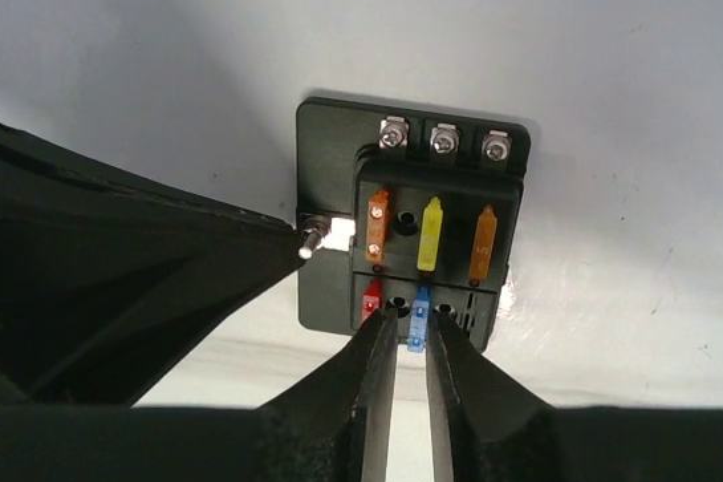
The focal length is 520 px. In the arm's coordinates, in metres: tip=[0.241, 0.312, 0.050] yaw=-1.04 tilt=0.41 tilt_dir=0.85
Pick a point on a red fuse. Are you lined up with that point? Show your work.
Red fuse: pixel (370, 298)
Where the gripper would land: (409, 293)
Error right in the image ≈ -0.011 m
Error up in the image ≈ 0.001 m
Image right, in the arm's axes = (cos(yaw), sin(yaw)) = (cos(-1.04), sin(-1.04)) = (0.506, -0.862)
Image up, in the arm's axes = (-sin(yaw), cos(yaw)) = (0.862, 0.506)
Move = error right * image right + error up * image up = -0.011 * (0.506, -0.862) + 0.001 * (0.862, 0.506) = (-0.005, 0.010) m
Target = tip + move = (0.241, 0.312) + (-0.005, 0.010) = (0.236, 0.322) m
Distance to move = sqrt((-0.005)^2 + 0.010^2) = 0.011 m
Lined up (within 0.02 m)? 0.011 < 0.02, so yes
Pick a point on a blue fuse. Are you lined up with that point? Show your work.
Blue fuse: pixel (414, 337)
Where the gripper would land: (409, 293)
Error right in the image ≈ 0.003 m
Error up in the image ≈ -0.013 m
Image right, in the arm's axes = (cos(yaw), sin(yaw)) = (cos(-1.04), sin(-1.04)) = (0.506, -0.862)
Image up, in the arm's axes = (-sin(yaw), cos(yaw)) = (0.862, 0.506)
Move = error right * image right + error up * image up = 0.003 * (0.506, -0.862) + (-0.013) * (0.862, 0.506) = (-0.010, -0.009) m
Target = tip + move = (0.241, 0.312) + (-0.010, -0.009) = (0.231, 0.303) m
Distance to move = sqrt((-0.010)^2 + (-0.009)^2) = 0.013 m
Lined up (within 0.02 m)? 0.013 < 0.02, so yes
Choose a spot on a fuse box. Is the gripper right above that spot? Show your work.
Fuse box: pixel (426, 182)
Where the gripper would land: (409, 293)
Error right in the image ≈ 0.005 m
Error up in the image ≈ 0.036 m
Image right, in the arm's axes = (cos(yaw), sin(yaw)) = (cos(-1.04), sin(-1.04)) = (0.506, -0.862)
Image up, in the arm's axes = (-sin(yaw), cos(yaw)) = (0.862, 0.506)
Move = error right * image right + error up * image up = 0.005 * (0.506, -0.862) + 0.036 * (0.862, 0.506) = (0.034, 0.014) m
Target = tip + move = (0.241, 0.312) + (0.034, 0.014) = (0.275, 0.326) m
Distance to move = sqrt(0.034^2 + 0.014^2) = 0.037 m
Lined up (within 0.02 m)? 0.037 >= 0.02, so no
